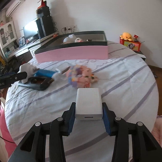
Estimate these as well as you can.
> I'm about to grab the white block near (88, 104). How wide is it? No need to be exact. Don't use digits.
four centimetres
